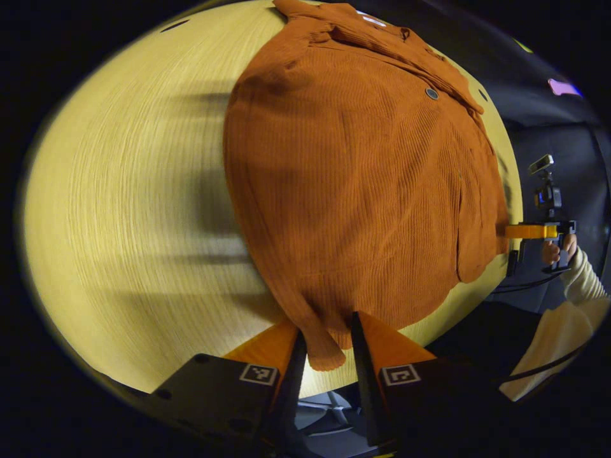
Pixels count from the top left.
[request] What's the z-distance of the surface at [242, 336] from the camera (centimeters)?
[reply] That's 12.4 centimeters.
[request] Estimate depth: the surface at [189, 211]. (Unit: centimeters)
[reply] It's about 10.7 centimeters away.
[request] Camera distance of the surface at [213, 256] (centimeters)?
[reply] Close to 11.5 centimeters.
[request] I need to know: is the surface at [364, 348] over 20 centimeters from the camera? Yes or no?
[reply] No.
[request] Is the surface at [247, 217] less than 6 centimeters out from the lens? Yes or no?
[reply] No.
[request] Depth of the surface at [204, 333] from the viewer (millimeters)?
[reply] Around 115 millimeters.
